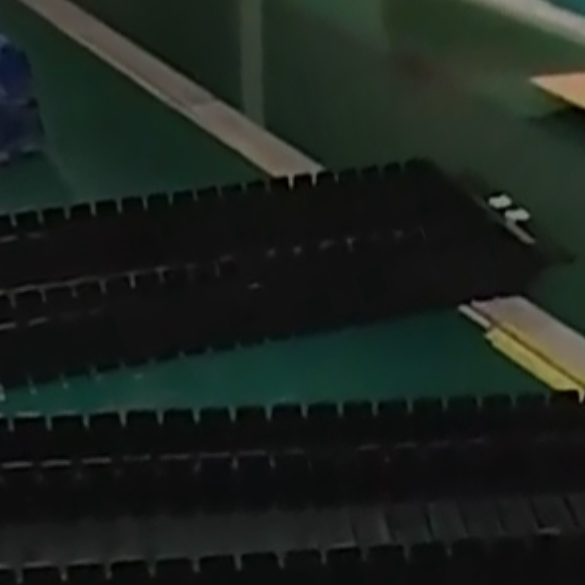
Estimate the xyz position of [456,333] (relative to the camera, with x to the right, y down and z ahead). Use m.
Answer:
(0.089, 0.022, 0.637)

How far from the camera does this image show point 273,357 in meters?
0.615

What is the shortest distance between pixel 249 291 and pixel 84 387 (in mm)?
97

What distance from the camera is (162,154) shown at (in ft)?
2.919

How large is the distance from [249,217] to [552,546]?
32.4cm

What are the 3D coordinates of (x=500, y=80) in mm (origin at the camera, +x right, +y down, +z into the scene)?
(269, -272, 1546)

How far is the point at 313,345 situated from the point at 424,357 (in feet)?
0.201

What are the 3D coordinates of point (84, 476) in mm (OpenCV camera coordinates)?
(-83, 74, 475)

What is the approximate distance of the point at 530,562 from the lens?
42.1 cm

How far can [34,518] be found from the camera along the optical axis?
48.7cm

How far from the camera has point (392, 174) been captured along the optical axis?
0.734 metres

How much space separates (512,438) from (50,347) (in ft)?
0.750

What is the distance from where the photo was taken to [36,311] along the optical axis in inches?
23.06

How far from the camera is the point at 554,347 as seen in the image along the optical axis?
2.094ft

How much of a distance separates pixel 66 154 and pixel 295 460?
1.431ft

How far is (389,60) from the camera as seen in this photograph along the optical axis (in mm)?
1477

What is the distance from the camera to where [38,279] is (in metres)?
0.624

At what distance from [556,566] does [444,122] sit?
1.213 m
